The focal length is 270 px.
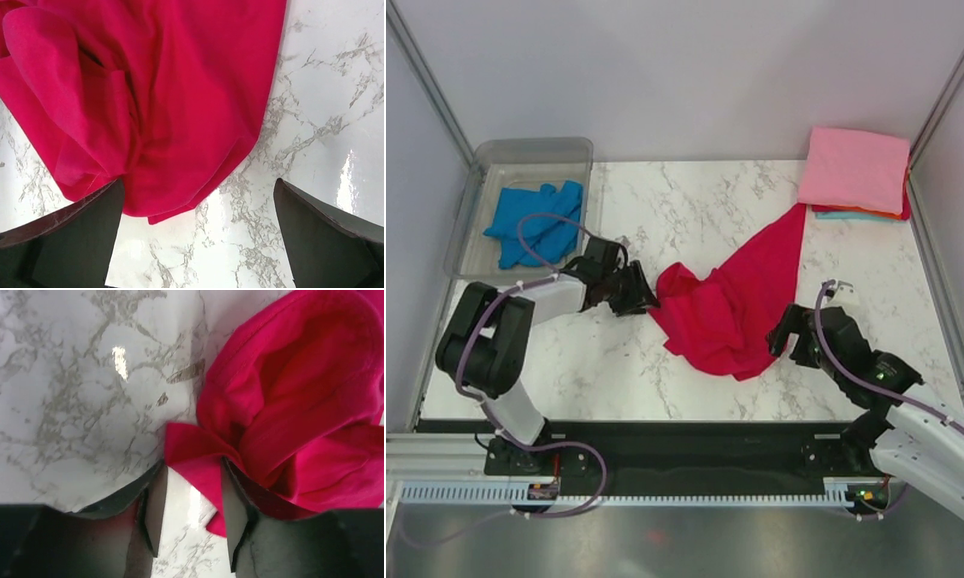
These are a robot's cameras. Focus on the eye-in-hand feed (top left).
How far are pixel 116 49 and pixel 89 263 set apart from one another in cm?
18.8

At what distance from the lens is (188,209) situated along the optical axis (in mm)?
251

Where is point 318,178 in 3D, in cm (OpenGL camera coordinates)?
(10.0, -2.7, -20.9)

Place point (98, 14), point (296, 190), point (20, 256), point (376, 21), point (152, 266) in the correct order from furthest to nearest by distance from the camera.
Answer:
point (152, 266)
point (98, 14)
point (376, 21)
point (296, 190)
point (20, 256)

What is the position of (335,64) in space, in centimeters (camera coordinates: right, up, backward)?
(10.8, 6.0, -20.2)

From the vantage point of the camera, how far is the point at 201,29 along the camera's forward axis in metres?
0.23

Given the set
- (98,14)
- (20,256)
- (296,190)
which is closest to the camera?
(20,256)

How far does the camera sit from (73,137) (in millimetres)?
214

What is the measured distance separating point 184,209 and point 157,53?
145 millimetres

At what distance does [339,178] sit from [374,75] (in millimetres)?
80

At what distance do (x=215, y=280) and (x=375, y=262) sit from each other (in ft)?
0.69

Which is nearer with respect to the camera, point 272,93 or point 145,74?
point 272,93

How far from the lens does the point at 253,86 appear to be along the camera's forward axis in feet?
0.73

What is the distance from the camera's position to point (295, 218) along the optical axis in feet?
0.38

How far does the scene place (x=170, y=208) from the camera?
0.755 feet

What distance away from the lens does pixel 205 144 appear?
229 millimetres

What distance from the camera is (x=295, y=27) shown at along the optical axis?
212 millimetres

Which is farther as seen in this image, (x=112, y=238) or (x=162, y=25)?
(x=162, y=25)

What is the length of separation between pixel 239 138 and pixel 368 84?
102 mm

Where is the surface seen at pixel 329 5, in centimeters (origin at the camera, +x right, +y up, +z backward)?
(10.4, 10.5, -20.2)

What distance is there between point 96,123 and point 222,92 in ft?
0.34

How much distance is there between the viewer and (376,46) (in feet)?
0.62

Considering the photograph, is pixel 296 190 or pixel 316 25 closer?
pixel 296 190
